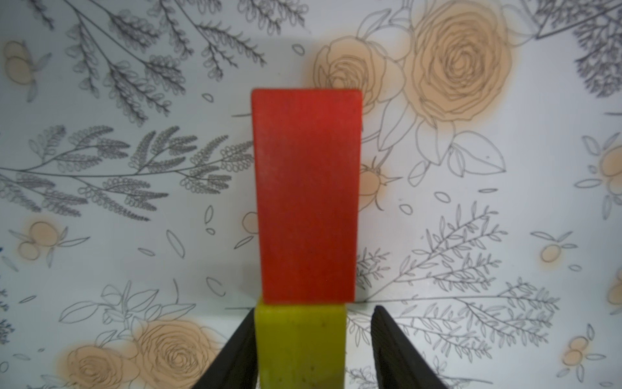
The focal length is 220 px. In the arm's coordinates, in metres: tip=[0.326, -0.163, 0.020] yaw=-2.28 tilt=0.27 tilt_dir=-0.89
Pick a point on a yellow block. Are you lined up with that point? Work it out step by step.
Yellow block: at (300, 347)
Spot straight below the gripper: (314, 316)
Error right in the picture ≈ -0.006 m
Error up in the picture ≈ 0.007 m (measured in the arm's xy plane; from this camera angle, the point appears below the landing spot)
Picture right, in the arm's axes = (cos(yaw), sin(yaw)) = (cos(-2.28), sin(-2.28)) = (-0.651, -0.759)
Picture up, in the arm's axes = (-sin(yaw), cos(yaw)) = (0.759, -0.651)
Move = error right · picture right + error up · picture up = -0.006 · (-0.651, -0.759) + 0.007 · (0.759, -0.651) = (0.009, 0.000) m
Goal = tip + move = (0.326, -0.163) + (0.009, 0.000) = (0.335, -0.163) m
Length of the move = √(0.009² + 0.000²) = 0.009 m
Lined up (within 0.02 m)? 0.009 < 0.02, so yes
